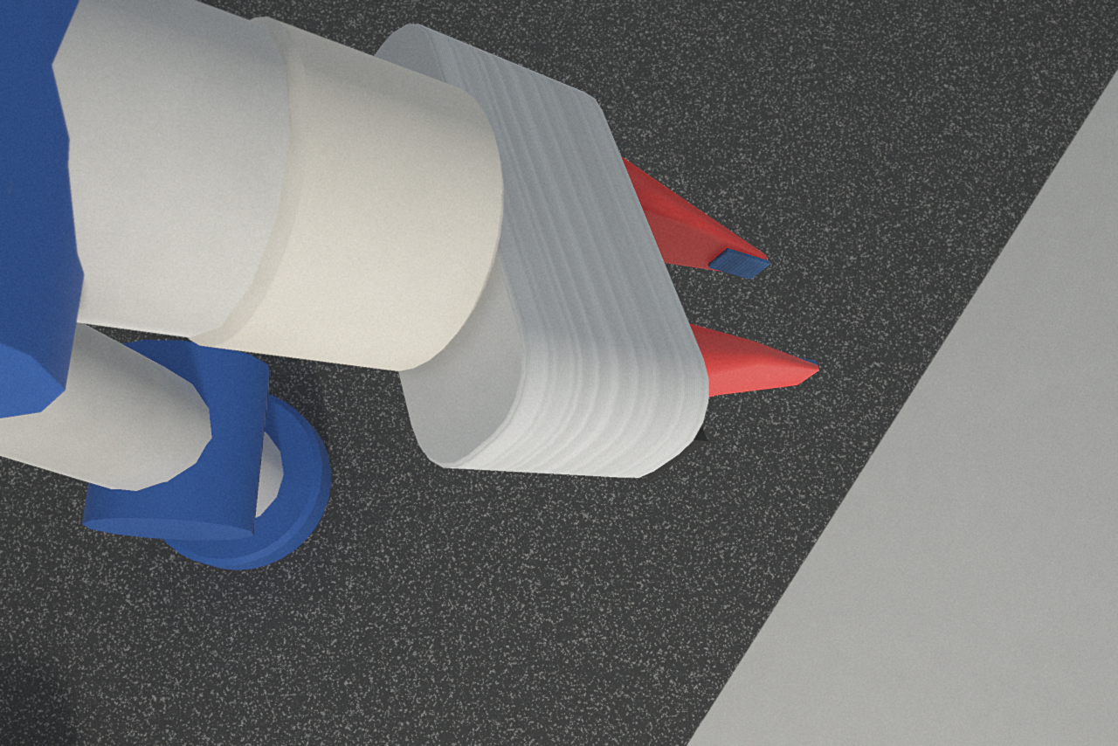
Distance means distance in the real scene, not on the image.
distance from the point at column 178, row 530 to the point at column 39, row 418 is roughly 16 cm
The 3D distance between the point at column 275, row 389 and the point at column 753, row 625 comes to 37 cm.
The estimated depth of the point at column 482, row 427 from the camera is 23 cm.
The camera sees the point at column 275, row 389 at a depth of 71 cm.
The segment joining the point at column 703, row 334 and the point at column 482, row 427 has a length of 9 cm.
In this photo, of the point at column 39, row 418 and the point at column 753, row 625, the more distant one is the point at column 753, row 625.
The range from the camera to the point at column 703, row 334 is 28 cm.
The point at column 178, row 530 lies at roughly 56 cm from the camera.
